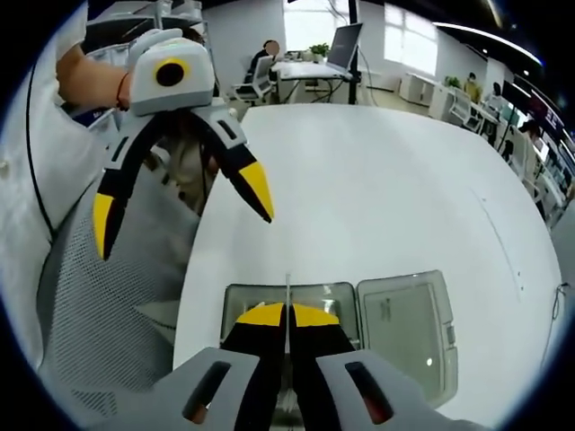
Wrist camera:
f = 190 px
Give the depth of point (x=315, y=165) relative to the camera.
Roughly 34.1 centimeters.
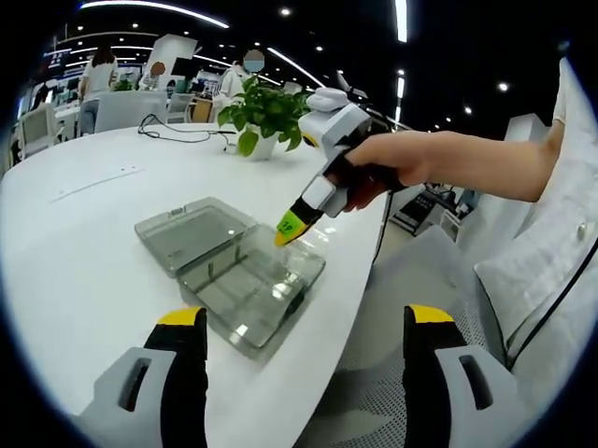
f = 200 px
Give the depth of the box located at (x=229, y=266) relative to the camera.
Roughly 25.7 centimeters.
